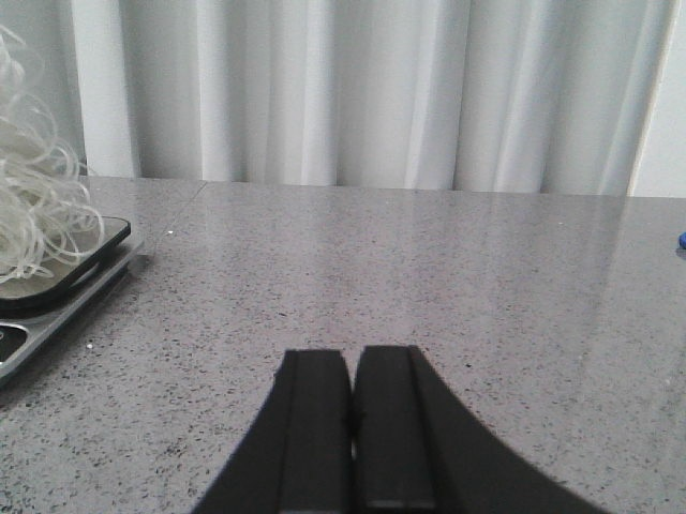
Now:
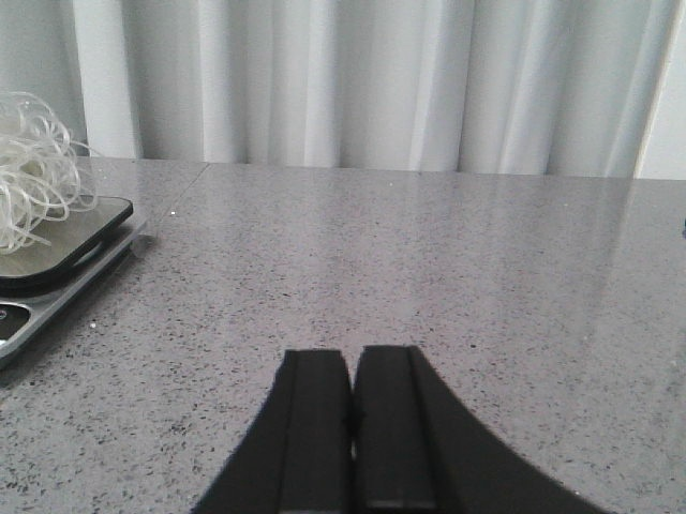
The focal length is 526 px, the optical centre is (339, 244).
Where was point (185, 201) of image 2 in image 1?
[183, 220]
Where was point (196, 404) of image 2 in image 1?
[192, 425]
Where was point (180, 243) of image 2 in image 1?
[177, 263]
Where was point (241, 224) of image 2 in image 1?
[238, 243]
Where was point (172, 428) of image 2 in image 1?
[167, 450]
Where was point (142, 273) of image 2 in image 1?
[138, 293]
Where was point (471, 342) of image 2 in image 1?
[466, 361]
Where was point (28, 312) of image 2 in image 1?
[25, 333]
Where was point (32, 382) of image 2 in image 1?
[28, 404]
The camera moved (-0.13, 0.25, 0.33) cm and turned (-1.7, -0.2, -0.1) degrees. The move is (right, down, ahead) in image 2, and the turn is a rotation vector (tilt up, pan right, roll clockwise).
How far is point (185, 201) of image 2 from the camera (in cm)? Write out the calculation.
Match in image 1: (183, 220)
Lens distortion: small
With the camera's turn undone = (183, 220) rotated by (1.7, 0.2, 0.1) degrees = (185, 204)
Disparity in y = 204 - 201 = 3 px, too small to triangulate
Depth by eye: about 53.3 cm
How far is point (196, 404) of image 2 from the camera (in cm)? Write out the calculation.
Match in image 1: (192, 425)
Lens distortion: small
With the camera's turn undone = (192, 425) rotated by (1.7, 0.2, 0.1) degrees = (195, 407)
Disparity in y = 407 - 404 = 3 px, too small to triangulate
Depth by eye: about 25.5 cm
